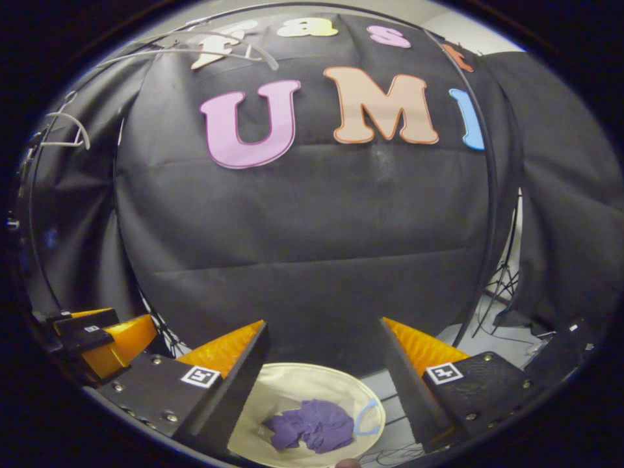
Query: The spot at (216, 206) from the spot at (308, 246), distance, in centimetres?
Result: Roughly 27.9 centimetres
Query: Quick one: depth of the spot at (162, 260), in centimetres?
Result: Roughly 50.2 centimetres
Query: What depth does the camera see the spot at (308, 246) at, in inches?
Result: Roughly 21.7 inches
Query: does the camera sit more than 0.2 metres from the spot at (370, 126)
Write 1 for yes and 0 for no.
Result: 1
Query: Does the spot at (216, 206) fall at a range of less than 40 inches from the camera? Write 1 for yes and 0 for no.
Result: 1
